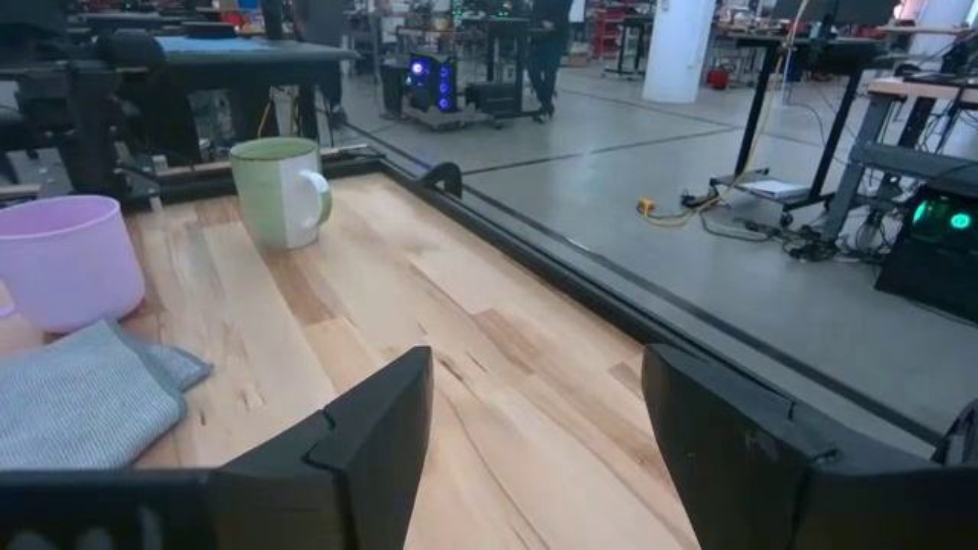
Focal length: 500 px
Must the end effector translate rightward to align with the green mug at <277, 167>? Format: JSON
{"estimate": false}
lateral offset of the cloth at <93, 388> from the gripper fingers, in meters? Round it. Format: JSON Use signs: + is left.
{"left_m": 0.27}
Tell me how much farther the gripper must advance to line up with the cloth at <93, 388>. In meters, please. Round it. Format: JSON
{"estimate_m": 0.18}
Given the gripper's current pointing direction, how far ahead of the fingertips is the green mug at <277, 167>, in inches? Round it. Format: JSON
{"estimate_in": 15}
